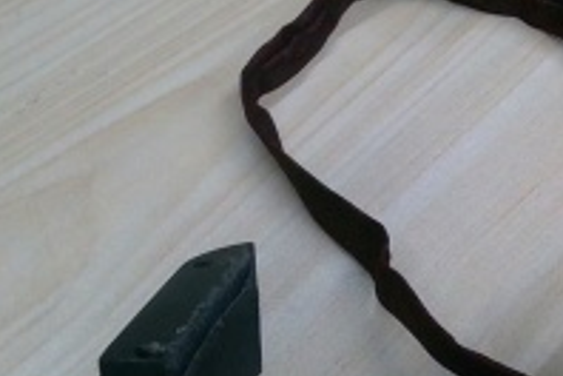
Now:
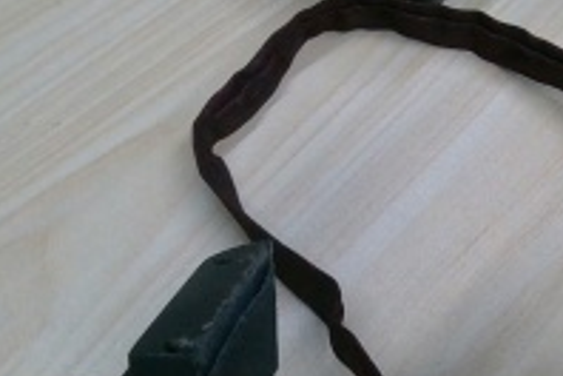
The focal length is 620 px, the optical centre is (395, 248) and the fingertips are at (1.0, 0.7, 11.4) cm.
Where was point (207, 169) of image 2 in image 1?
[253, 119]
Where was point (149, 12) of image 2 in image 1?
out of view
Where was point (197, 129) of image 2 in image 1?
[245, 79]
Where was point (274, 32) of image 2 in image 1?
out of view
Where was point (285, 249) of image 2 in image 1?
[333, 195]
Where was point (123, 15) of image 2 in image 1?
out of view
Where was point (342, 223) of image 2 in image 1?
[387, 177]
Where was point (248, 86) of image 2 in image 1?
[296, 40]
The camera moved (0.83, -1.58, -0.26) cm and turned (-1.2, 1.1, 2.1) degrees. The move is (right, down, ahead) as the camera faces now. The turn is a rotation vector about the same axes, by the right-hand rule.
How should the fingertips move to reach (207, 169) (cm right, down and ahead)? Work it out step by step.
In image 1: (253, 119)
Lens distortion: small
With the camera's turn undone = (253, 119) rotated by (1.2, -1.1, -2.1) degrees = (235, 110)
Disparity in y = 110 - 169 = -59 px
Pixels from centre = 110 - 248 = -138 px
Depth = (focal length · move down - pixels from centre · move ahead) / disparity = (620 · (-1.58) - (-138) · (-0.26)) / (-59) = (-979.6 - 35.88) / (-59) = -1015.48 / (-59) = 17.2 cm
Right of the camera = (x - centre x) · depth / focal length = (207 - 395) · 17.2 / 620 = -5.2 cm
Down from the camera = (y - centre y) · depth / focal length = (169 - 248) · 17.2 / 620 = -2.2 cm
Offset = (right, down, depth) - fingertips = (-5.2, -2.2, 17.2) - (1.0, 0.7, 11.4) = (-6.2, -2.9, 5.8) cm
Between the fingers? no
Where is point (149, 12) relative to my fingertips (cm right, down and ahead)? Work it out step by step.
In image 1: out of view, so can't triangulate
Estimated depth ≈ 19.9 cm
Right of the camera = (x - centre x) · depth / focal length = (149 - 395) · 19.9 / 620 = -7.9 cm
Down from the camera = (y - centre y) · depth / focal length = (12 - 248) · 19.9 / 620 = -7.6 cm
Offset = (right, down, depth) - fingertips = (-7.9, -7.6, 19.9) - (1.0, 0.7, 11.4) = (-8.9, -8.3, 8.5) cm
Between the fingers? no
